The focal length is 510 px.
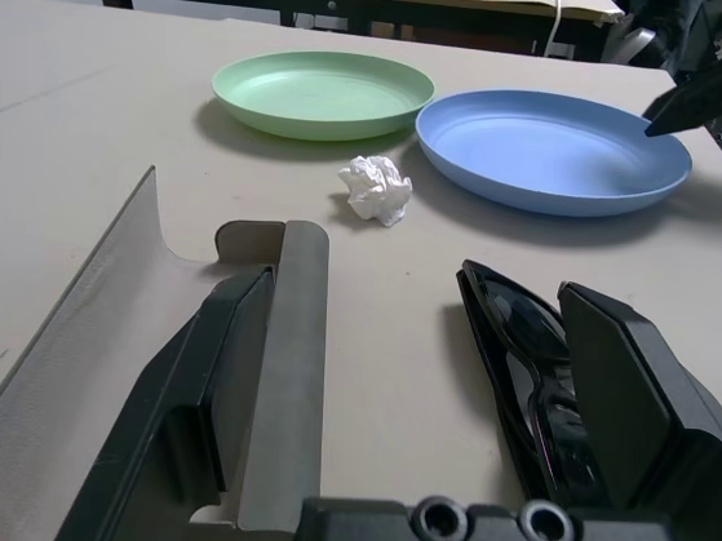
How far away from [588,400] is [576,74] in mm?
588

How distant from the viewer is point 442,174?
37.2 cm

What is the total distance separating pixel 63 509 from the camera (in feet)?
0.53

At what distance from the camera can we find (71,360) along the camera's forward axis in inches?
6.72

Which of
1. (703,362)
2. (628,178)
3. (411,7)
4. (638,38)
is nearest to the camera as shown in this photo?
(703,362)

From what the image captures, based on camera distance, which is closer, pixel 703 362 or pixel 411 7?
pixel 703 362

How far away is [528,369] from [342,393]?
75 millimetres

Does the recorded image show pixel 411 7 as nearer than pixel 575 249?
No

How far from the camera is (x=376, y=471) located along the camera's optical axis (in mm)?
184

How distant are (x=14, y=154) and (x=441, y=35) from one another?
0.84 m

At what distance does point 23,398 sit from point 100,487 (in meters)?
0.10

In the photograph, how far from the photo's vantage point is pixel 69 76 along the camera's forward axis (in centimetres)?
50.5

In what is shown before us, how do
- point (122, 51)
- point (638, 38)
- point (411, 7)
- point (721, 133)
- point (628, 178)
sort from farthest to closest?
point (721, 133) → point (638, 38) → point (411, 7) → point (122, 51) → point (628, 178)

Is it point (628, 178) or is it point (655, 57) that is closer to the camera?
point (628, 178)

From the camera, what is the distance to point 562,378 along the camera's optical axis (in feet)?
0.65

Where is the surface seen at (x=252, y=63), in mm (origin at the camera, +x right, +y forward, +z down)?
(-103, 482, -197)

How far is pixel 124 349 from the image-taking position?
0.698 ft

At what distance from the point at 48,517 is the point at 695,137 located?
0.54 meters

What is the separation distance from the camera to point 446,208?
13.17 inches

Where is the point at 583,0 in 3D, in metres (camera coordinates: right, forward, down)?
(0.432, 0.967, -0.526)

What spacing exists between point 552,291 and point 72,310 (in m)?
0.22

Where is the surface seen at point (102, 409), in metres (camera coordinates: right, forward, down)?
(-0.096, 0.191, 0.052)

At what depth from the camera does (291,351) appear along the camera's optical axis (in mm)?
191
